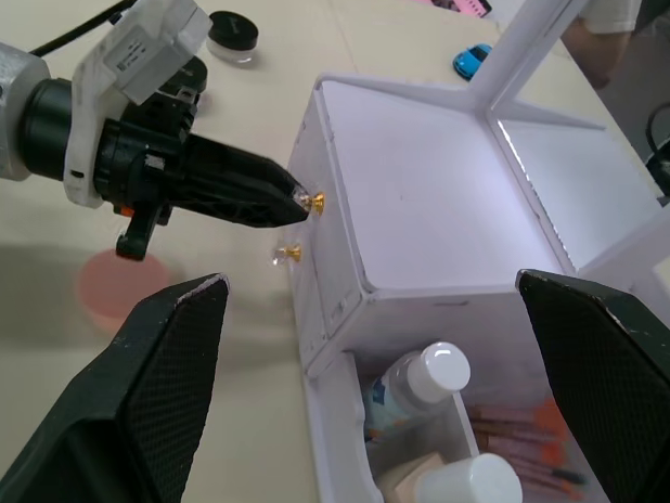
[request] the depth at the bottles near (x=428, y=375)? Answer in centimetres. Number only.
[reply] 18.9
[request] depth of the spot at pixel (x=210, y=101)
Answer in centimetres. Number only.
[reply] 39.8
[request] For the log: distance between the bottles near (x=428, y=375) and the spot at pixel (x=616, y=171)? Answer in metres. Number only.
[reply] 0.236
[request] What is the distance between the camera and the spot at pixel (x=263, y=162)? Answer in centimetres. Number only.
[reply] 22.8
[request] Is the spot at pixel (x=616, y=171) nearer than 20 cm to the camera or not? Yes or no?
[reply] no
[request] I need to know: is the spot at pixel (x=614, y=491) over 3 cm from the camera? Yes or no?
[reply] yes
